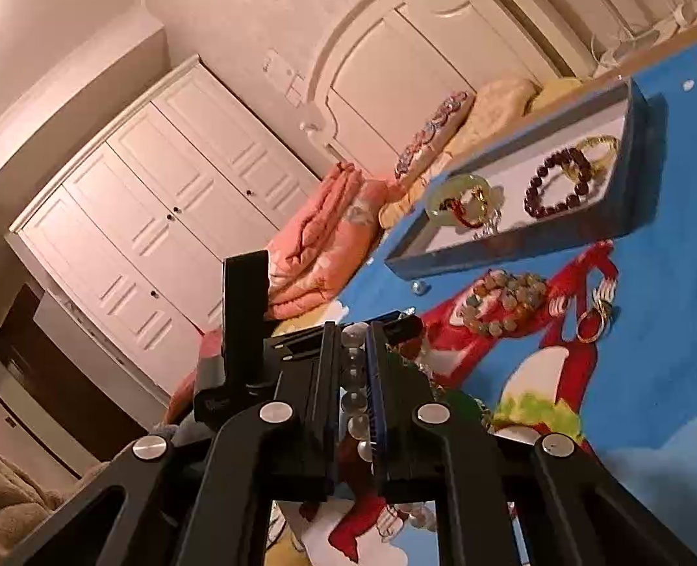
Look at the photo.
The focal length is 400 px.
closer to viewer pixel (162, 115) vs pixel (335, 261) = pixel (335, 261)
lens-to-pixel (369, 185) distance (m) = 1.50
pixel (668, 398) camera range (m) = 0.12
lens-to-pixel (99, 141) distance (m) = 2.11
